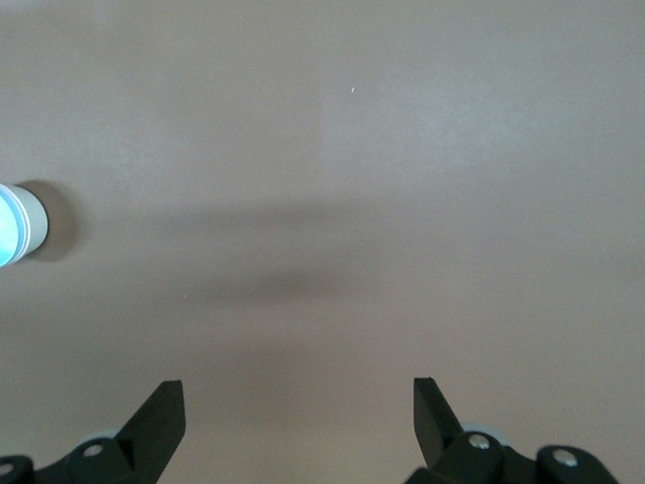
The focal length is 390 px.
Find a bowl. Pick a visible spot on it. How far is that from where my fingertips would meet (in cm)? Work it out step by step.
Where the fingertips would meet: at (299, 385), depth ≈ 16.4 cm
Bowl: at (18, 227), depth ≈ 52.4 cm
Forward = object depth − fingertip depth = 52.4 − 16.4 = 36.0 cm
Right of the fingertips ≈ -40.5 cm
Down from the fingertips ≈ -8.2 cm
Straight-line distance = √(forward² + right² + down²) = √(36.0² + (-40.5)² + (-8.2)²) = 54.8 cm
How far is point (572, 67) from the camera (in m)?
0.447
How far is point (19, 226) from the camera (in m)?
0.525
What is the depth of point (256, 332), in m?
0.568
